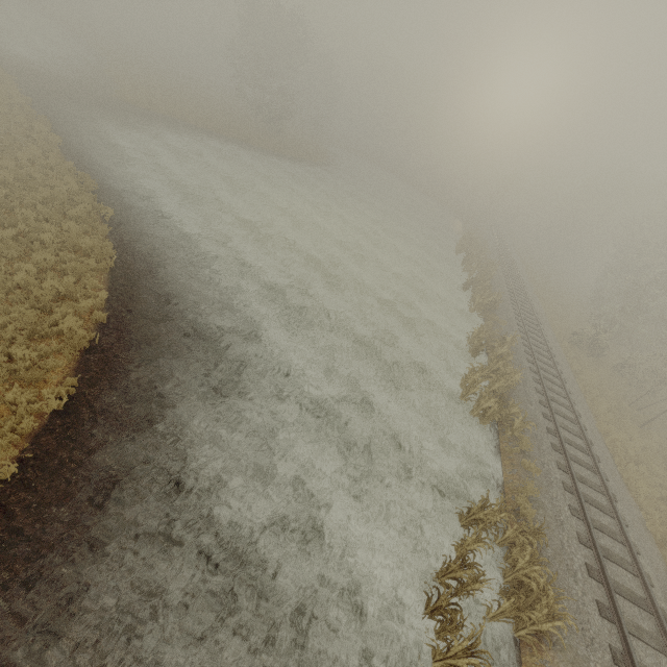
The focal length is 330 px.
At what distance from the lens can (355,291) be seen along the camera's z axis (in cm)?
1978

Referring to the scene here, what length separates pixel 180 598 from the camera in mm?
6477

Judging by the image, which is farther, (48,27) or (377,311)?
(48,27)

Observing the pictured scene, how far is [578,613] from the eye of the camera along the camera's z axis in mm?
8773

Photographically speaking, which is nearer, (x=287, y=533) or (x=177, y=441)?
(x=287, y=533)

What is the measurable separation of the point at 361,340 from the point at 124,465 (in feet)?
34.9

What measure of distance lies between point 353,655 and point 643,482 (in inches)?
620

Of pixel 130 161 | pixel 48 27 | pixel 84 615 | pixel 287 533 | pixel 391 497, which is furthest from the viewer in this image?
pixel 48 27

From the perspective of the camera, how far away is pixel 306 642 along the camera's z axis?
267 inches

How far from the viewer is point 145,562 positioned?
666 centimetres

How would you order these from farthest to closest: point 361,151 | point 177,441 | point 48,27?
point 361,151 > point 48,27 > point 177,441

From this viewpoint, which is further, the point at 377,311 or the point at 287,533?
the point at 377,311

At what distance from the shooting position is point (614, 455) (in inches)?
649

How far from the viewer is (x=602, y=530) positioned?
11.2 meters

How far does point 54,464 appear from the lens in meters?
7.21

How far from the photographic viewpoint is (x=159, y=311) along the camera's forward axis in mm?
11938

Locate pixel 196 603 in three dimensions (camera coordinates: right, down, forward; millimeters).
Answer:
(-2678, 5284, 6516)

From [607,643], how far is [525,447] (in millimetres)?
5868

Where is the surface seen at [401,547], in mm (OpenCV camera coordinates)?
(1858, 5830, 9078)

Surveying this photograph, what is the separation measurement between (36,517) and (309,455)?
6.15 metres

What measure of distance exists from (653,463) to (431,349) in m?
12.8
